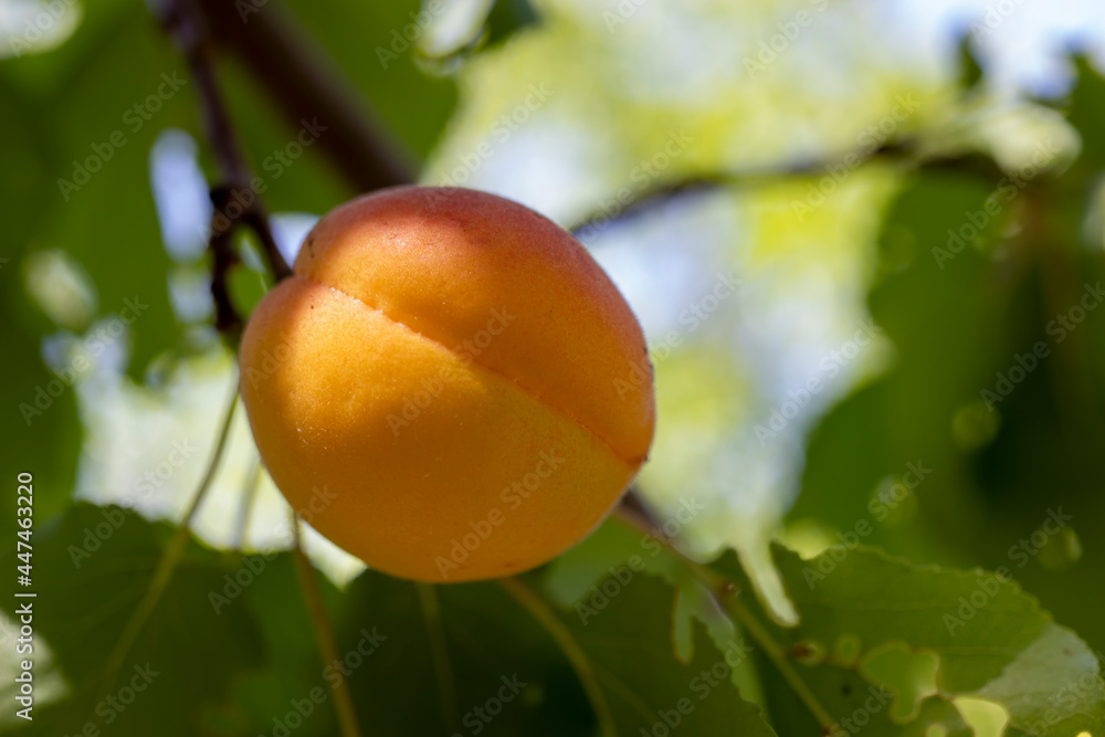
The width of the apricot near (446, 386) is 1.8 in.
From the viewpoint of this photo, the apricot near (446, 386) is 6.3 in away.
